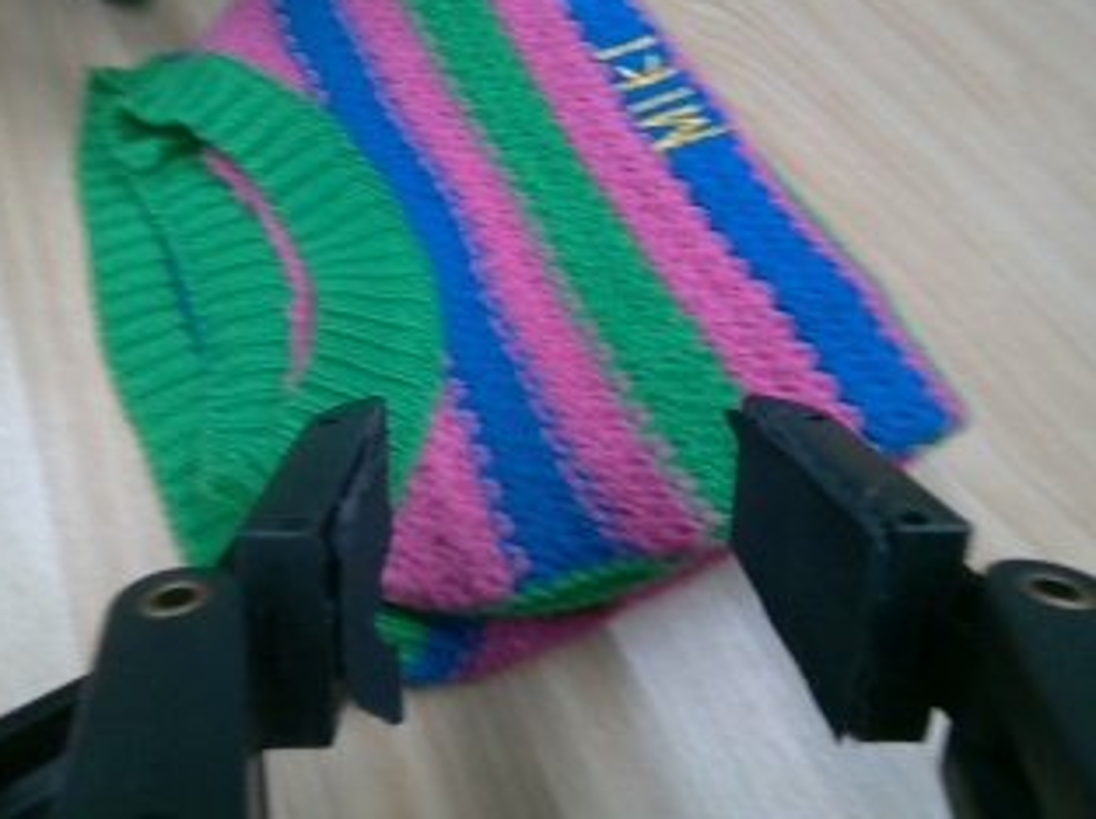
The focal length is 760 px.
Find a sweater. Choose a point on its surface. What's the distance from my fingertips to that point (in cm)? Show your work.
Where the fingertips would meet: pixel (559, 442), depth ≈ 11.2 cm
Sweater: pixel (491, 243), depth ≈ 14.9 cm
Forward = object depth − fingertip depth = 14.9 − 11.2 = 3.7 cm
Right of the fingertips ≈ -1.0 cm
Down from the fingertips ≈ -3.7 cm
Total distance = √(forward² + right² + down²) = √(3.7² + (-1.0)² + (-3.7)²) = 5.3 cm
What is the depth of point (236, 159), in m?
0.16
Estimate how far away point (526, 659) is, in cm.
12.9
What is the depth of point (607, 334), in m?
0.14
